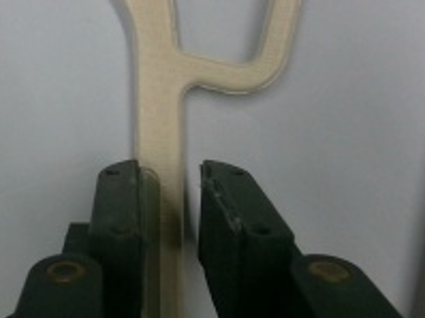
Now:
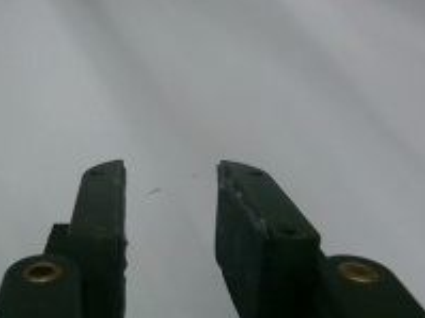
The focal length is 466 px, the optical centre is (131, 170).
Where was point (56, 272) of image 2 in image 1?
on the gripper
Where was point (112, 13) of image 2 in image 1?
[384, 176]
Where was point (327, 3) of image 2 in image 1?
out of view
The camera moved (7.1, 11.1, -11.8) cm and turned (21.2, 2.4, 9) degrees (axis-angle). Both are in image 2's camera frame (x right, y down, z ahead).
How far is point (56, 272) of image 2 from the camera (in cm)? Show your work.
Match in image 1: it moves with the camera, so can't triangulate
Depth ≈ 7.0 cm
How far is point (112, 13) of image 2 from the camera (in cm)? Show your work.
Match in image 1: (384, 176)
Lens distortion: small
With the camera's turn undone = (384, 176) rotated by (-21.2, -2.4, -9) degrees = (385, 313)
Disparity in y = 313 − 13 = 300 px
Pixels from centre = 313 − 170 = 143 px
Depth = (focal length × move down − pixels from centre × move ahead) ÷ disparity = (466 × 11.1 − 143 × (-11.8)) ÷ 300 = (5172.6 − (-1687.4)) ÷ 300 = 6860 ÷ 300 = 22.9 cm
